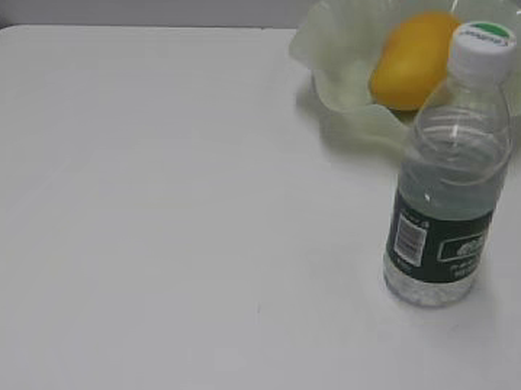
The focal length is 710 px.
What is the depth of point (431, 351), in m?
0.43
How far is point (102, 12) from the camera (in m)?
0.68
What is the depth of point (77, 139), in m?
0.57
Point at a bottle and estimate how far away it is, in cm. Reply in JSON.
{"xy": [453, 168], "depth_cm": 37.8}
